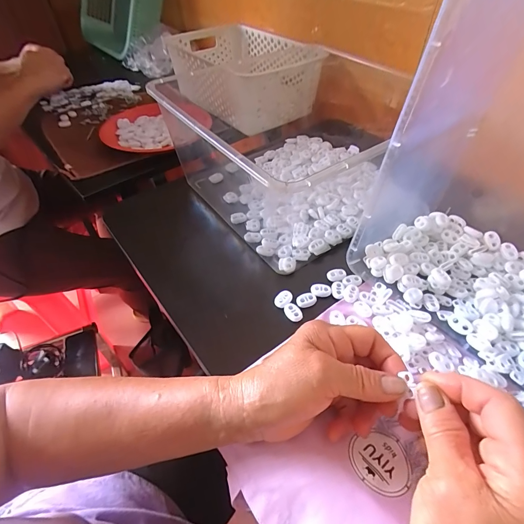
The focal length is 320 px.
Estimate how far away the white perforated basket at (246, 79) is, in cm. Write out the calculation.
Opposite edges: (165, 42), (318, 84)
Physical span: about 33.4 cm
Apparent span = sqrt((318 - 165)^2 + (84 - 42)^2) = 159 px
Distance from the camera = focal length * physical span / apparent span = 320 * 33.4 / 159 = 67.2 cm
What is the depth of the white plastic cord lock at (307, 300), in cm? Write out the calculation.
Opposite edges: (296, 300), (316, 300)
Physical span: about 2.3 cm
Apparent span = 316 - 296 = 20 px
Distance from the camera = focal length * physical span / apparent span = 320 * 2.3 / 20 = 36.8 cm
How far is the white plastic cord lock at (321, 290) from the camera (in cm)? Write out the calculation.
Opposite edges: (310, 289), (331, 291)
Physical span: about 2.4 cm
Apparent span = sqrt((331 - 310)^2 + (291 - 289)^2) = 21 px
Distance from the camera = focal length * physical span / apparent span = 320 * 2.4 / 21 = 36.6 cm
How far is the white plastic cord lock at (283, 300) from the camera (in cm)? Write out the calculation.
Opposite edges: (275, 305), (291, 293)
Physical span: about 2.2 cm
Apparent span = sqrt((291 - 275)^2 + (305 - 293)^2) = 20 px
Distance from the camera = focal length * physical span / apparent span = 320 * 2.2 / 20 = 35.2 cm
